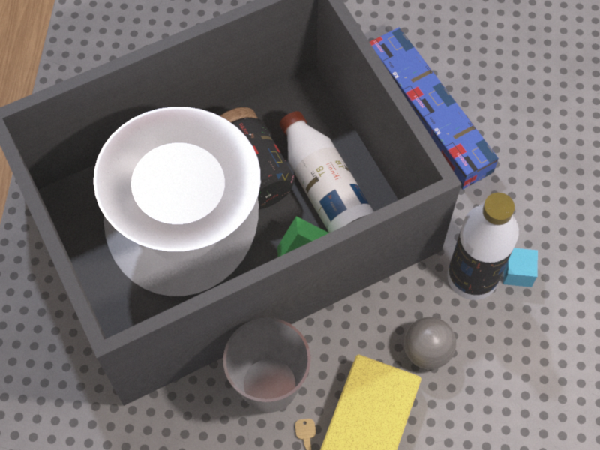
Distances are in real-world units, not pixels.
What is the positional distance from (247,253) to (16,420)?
0.314 metres

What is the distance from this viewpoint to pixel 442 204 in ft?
3.657

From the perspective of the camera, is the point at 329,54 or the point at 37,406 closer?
the point at 37,406

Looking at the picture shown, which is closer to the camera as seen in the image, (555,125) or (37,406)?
(37,406)

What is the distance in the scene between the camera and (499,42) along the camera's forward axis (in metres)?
1.367

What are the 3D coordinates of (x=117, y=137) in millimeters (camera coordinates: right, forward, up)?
(-196, 1158, 94)

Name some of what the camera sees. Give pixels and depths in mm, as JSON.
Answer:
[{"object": "bottle", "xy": [484, 247], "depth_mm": 1100}, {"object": "ball", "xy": [430, 343], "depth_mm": 1142}]

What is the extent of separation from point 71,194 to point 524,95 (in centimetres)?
56.5

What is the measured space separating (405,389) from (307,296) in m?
0.143

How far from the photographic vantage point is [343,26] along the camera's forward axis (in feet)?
3.872

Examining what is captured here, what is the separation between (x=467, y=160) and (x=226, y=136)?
288 millimetres

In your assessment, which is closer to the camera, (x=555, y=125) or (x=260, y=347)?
(x=260, y=347)

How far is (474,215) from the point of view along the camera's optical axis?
1.101 m

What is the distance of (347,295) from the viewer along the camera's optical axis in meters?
1.220

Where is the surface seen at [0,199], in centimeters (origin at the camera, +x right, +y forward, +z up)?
(-64.6, 232.2, 5.4)

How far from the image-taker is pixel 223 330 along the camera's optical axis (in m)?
1.119

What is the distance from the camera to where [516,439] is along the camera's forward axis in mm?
1154

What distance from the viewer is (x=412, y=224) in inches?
44.21
